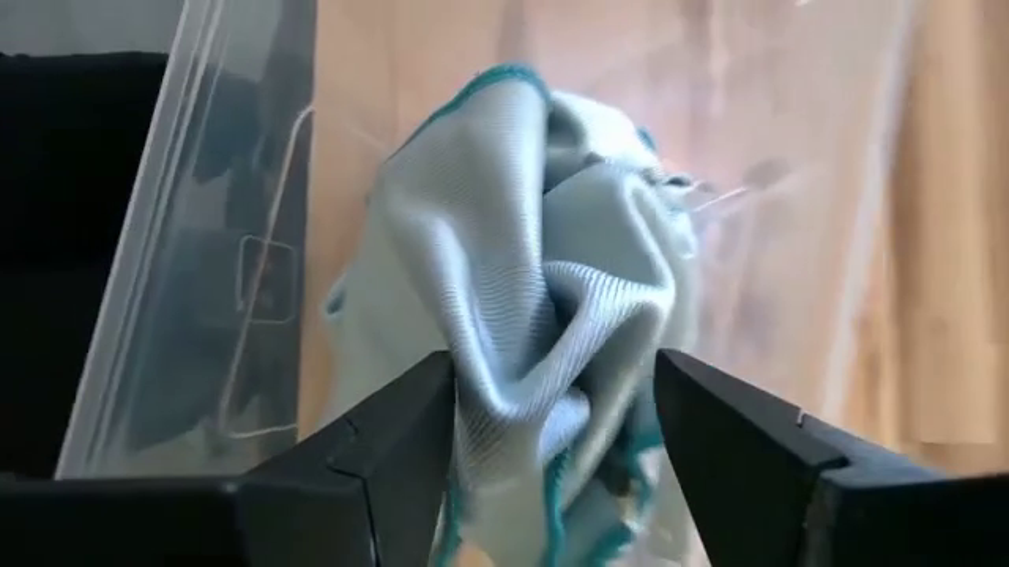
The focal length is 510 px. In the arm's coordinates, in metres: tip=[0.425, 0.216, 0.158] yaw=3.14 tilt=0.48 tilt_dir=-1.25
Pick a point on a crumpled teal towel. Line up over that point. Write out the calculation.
Crumpled teal towel: at (536, 300)
Going straight down, the gripper lands at: (562, 372)
Error right in the image: about -0.006 m
Error up in the image: about 0.016 m
Image right, in the arm's axes = (cos(yaw), sin(yaw)) = (cos(3.14), sin(3.14)) = (-1.000, 0.002)
Image up, in the arm's axes = (-sin(yaw), cos(yaw)) = (-0.002, -1.000)
Move = error right * image right + error up * image up = -0.006 * (-1.000, 0.002) + 0.016 * (-0.002, -1.000) = (0.006, -0.016) m
Goal = tip + move = (0.425, 0.216) + (0.006, -0.016) = (0.431, 0.200) m
Length of the move = sqrt(0.006^2 + (-0.016)^2) = 0.017 m
Lined up before the move (within 0.02 m)? 0.017 < 0.02, so yes
